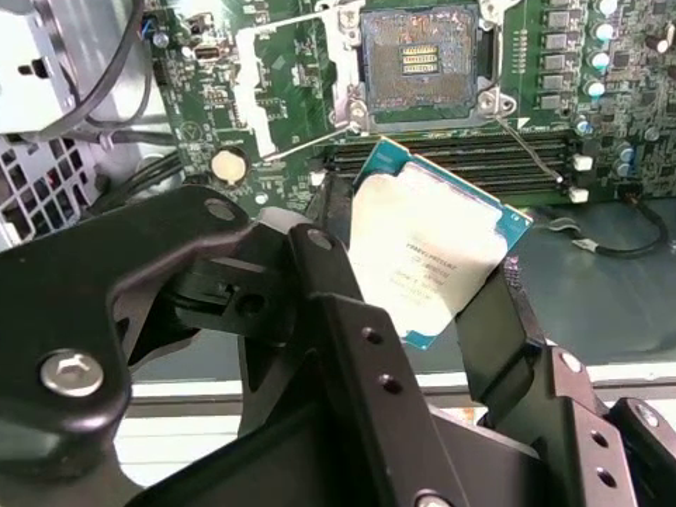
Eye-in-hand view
In this image, the depth of pixel (627, 254) is roughly 11.1 inches.
Measured from the camera, the closer of pixel (373, 472) and pixel (592, 228) is pixel (373, 472).
The vector from pixel (524, 386) to pixel (536, 284) has a length of 6.7 inches.
The range from the camera to pixel (524, 386) is 4.5 inches.
